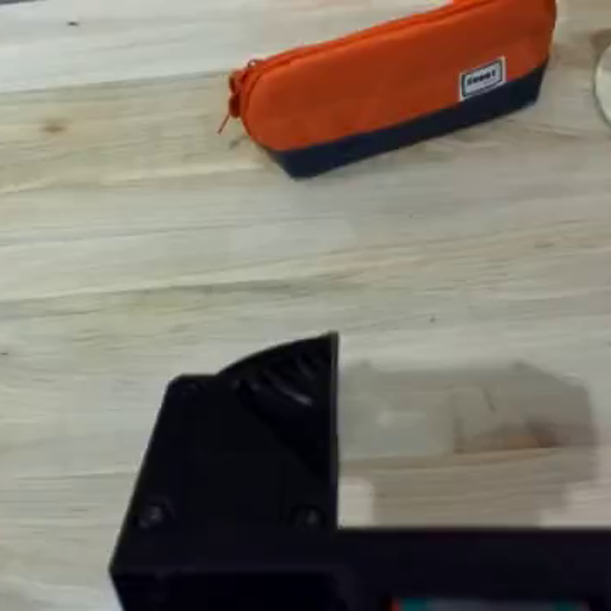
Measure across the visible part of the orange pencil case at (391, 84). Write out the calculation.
Physical span ~ 23.0 cm
Opposite edges: (246, 128), (550, 38)
Apparent span = sqrt((550 - 246)**2 + (128 - 38)**2) = 317 px
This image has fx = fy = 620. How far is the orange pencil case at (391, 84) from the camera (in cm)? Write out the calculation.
Distance = focal length * physical span / apparent span = 620 * 23.0 / 317 = 45.0 cm
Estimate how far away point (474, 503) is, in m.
0.427
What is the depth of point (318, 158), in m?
0.477
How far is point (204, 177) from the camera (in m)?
0.508
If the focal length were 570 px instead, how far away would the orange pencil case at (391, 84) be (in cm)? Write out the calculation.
Distance = focal length * physical span / apparent span = 570 * 23.0 / 317 = 41.4 cm
